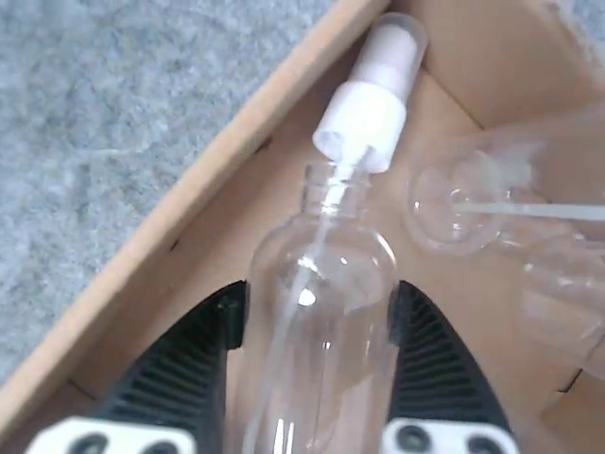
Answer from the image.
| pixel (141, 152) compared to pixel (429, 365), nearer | pixel (429, 365) |
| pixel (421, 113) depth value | 5.8 in |
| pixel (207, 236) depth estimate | 5.5 in |
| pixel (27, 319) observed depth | 5.3 in |
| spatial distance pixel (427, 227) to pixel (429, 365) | 2.5 in |
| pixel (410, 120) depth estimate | 5.8 in |
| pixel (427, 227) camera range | 6.0 in |
